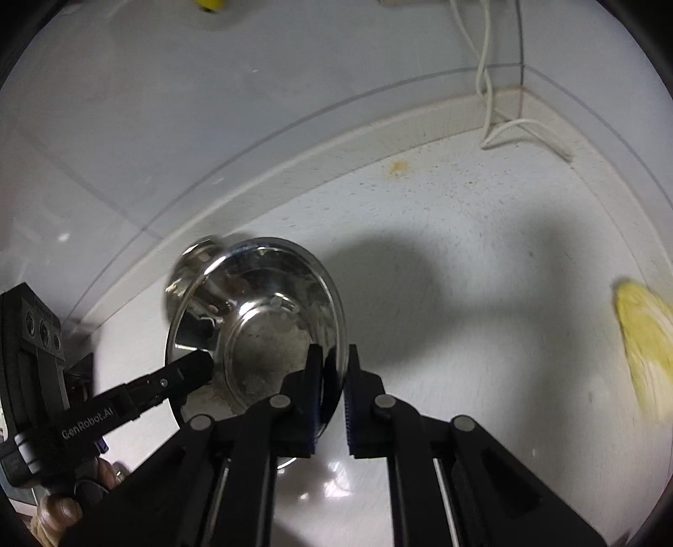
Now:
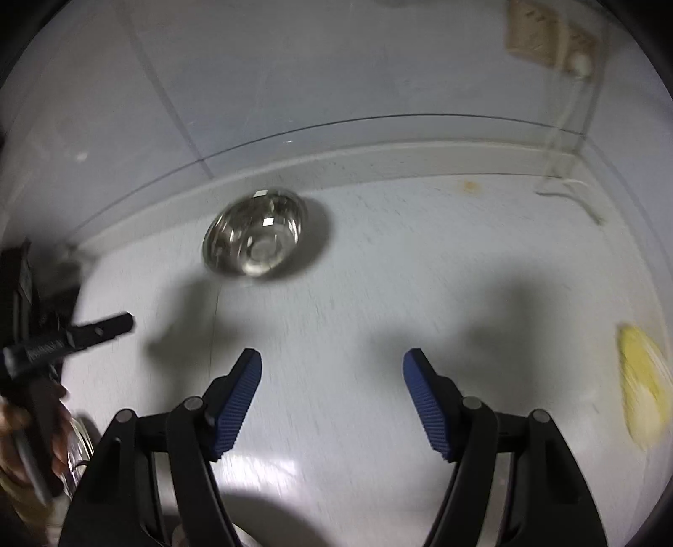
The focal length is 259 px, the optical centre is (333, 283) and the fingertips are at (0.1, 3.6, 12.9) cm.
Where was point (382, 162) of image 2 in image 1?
[296, 177]
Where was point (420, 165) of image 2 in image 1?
[335, 165]
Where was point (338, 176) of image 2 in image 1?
[261, 204]
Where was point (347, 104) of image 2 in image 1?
[237, 137]
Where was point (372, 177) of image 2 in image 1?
[294, 193]
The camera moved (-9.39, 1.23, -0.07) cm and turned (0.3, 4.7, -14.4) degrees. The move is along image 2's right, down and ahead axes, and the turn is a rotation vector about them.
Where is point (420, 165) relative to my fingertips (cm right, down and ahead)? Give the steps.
Match in image 1: (335, 165)
Lens distortion: too large to triangulate
Depth by eye ≈ 28.6 cm
Right of the camera ≈ 10.8 cm
Down from the camera ≈ -14.8 cm
From the fingertips = (right, down, depth) − fingertips = (10.8, -14.8, 28.6) − (0.1, 3.6, 12.9) = (10.7, -18.4, 15.7) cm
If I closed now, would that point be between the fingertips? no
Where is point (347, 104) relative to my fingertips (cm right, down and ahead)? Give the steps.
Match in image 1: (237, 137)
Lens distortion: too large to triangulate
Depth by eye ≈ 22.4 cm
Right of the camera ≈ 1.4 cm
Down from the camera ≈ -18.9 cm
From the fingertips = (right, down, depth) − fingertips = (1.4, -18.9, 22.4) − (0.1, 3.6, 12.9) = (1.3, -22.5, 9.5) cm
If I closed now, would that point be between the fingertips? no
